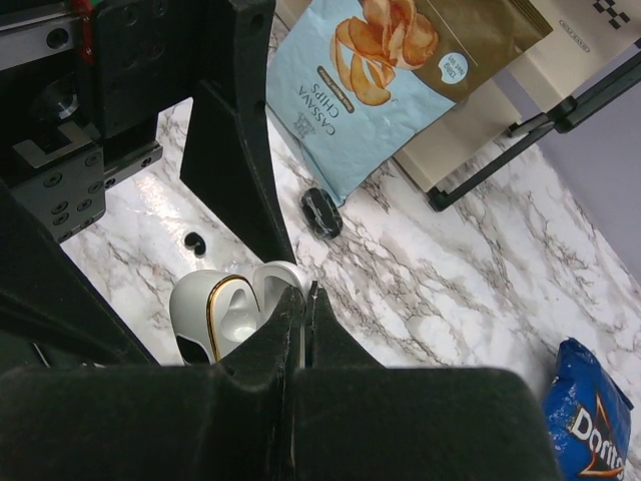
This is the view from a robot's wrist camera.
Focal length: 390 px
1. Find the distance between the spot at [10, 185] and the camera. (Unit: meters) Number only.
0.118
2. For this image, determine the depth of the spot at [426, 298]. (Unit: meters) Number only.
0.507
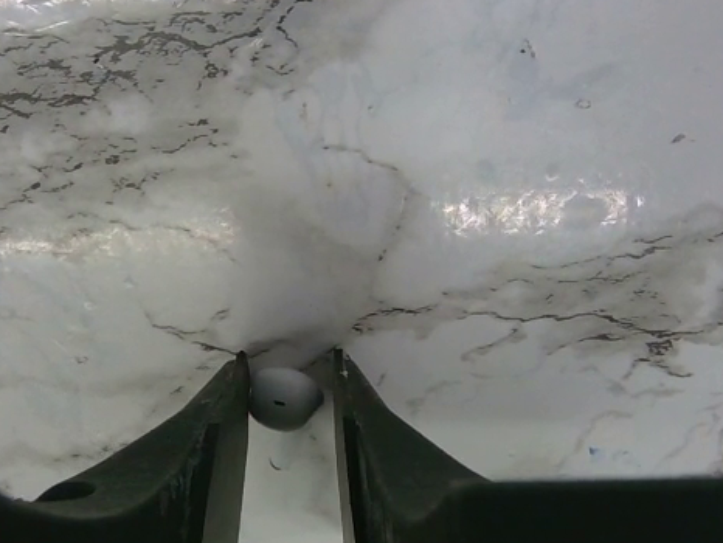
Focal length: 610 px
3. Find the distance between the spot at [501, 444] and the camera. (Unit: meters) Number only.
0.160
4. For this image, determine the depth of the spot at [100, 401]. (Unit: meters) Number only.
0.154
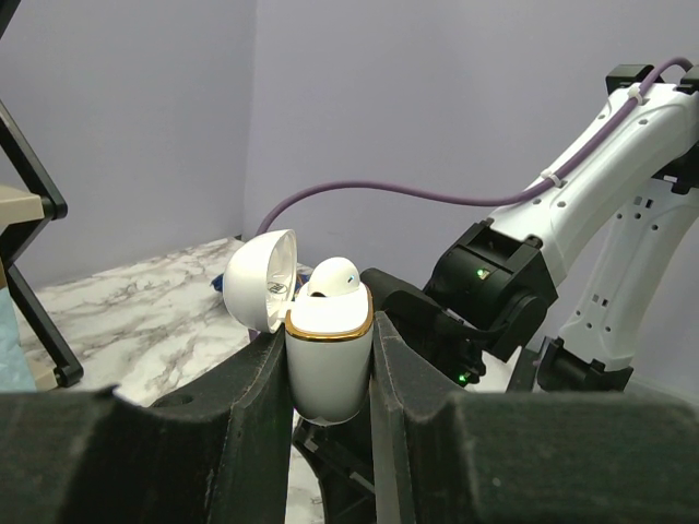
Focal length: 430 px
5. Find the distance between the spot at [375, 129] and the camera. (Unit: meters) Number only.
0.844
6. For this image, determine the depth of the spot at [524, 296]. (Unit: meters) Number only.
0.295
